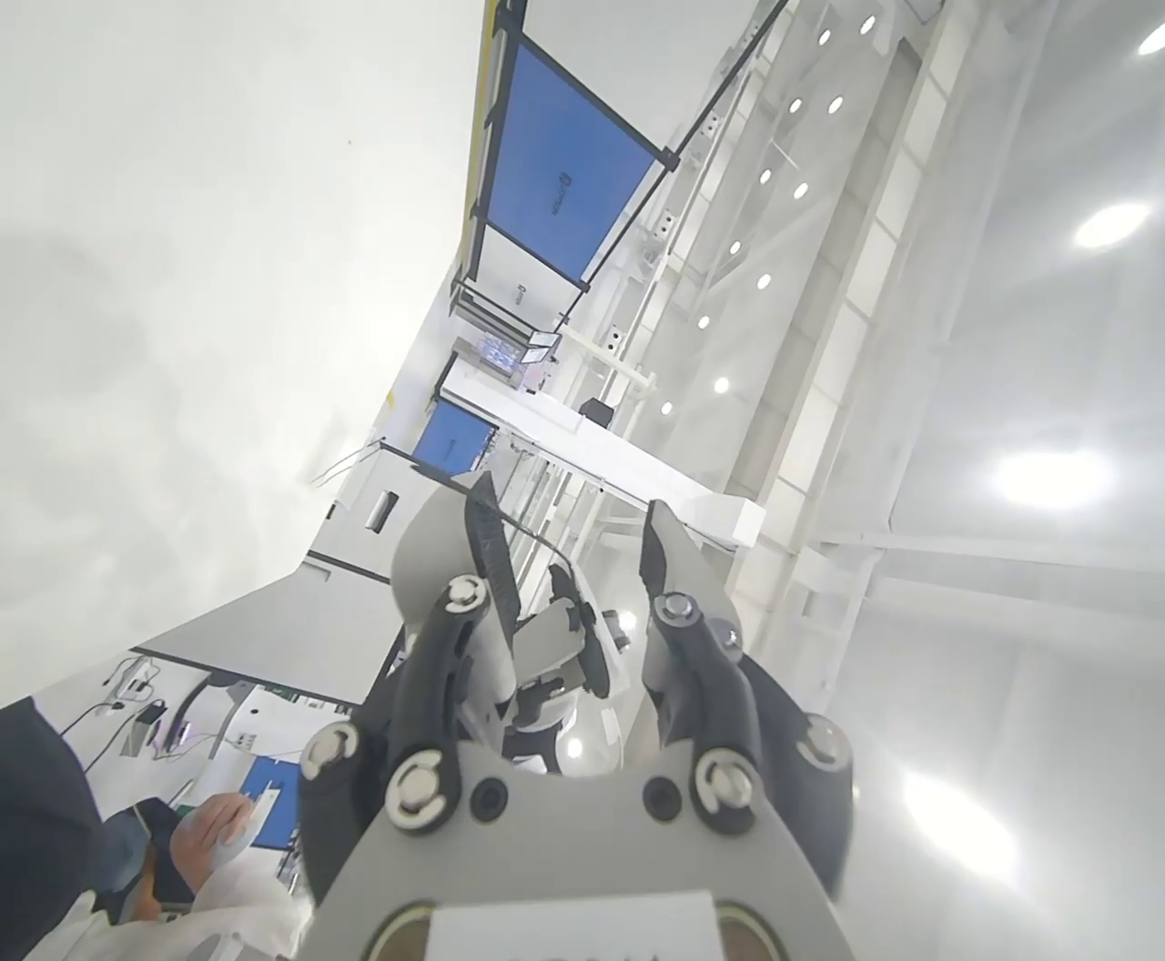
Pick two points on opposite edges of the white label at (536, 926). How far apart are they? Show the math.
True size ≈ 3.3 cm
Edge pixels: (430, 926), (716, 926)
Size in the image = 716 − 430 = 286 px
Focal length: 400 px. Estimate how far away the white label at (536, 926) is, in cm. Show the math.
Distance from the camera = focal length × true size ÷ size in the image = 400 × 3.3 ÷ 286 = 4.6 cm
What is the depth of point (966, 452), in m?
2.801
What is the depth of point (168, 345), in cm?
20.2
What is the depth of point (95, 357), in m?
0.168
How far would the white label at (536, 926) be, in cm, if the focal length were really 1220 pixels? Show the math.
Distance from the camera = focal length × true size ÷ size in the image = 1220 × 3.3 ÷ 286 = 14.1 cm
